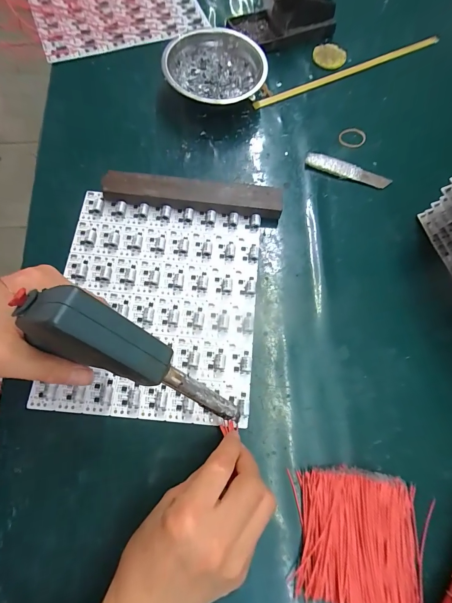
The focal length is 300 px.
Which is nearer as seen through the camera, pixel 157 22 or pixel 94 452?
pixel 94 452

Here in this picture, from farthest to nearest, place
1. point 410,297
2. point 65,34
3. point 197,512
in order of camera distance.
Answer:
1. point 65,34
2. point 410,297
3. point 197,512

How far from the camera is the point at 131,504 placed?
258 millimetres

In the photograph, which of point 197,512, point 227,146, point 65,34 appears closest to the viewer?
point 197,512

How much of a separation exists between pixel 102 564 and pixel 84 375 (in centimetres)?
15.5

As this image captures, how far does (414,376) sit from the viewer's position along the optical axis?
0.307 metres

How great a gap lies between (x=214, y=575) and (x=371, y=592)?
0.139 metres

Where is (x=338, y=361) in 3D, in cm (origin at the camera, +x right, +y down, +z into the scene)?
(11.3, 6.0, 30.5)

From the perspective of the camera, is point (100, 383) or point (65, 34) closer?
point (100, 383)

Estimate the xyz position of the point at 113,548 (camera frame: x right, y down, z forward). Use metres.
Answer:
(-0.090, 0.199, 0.245)

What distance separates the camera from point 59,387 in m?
0.286

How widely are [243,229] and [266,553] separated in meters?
0.308

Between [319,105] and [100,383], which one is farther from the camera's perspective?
[319,105]

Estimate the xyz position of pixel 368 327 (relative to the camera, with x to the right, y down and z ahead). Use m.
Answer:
(0.149, 0.028, 0.318)

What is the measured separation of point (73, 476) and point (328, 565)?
22.4cm

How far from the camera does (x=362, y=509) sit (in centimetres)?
25.4

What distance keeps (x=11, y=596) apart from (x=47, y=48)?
2.088ft

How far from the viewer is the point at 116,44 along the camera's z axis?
441 millimetres

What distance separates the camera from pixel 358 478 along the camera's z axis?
26.2 centimetres

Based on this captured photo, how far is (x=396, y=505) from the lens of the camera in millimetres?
257

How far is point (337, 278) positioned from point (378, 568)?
25.5 cm

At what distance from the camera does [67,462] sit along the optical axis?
10.55 inches

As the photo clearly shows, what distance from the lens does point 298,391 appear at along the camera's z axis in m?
0.297
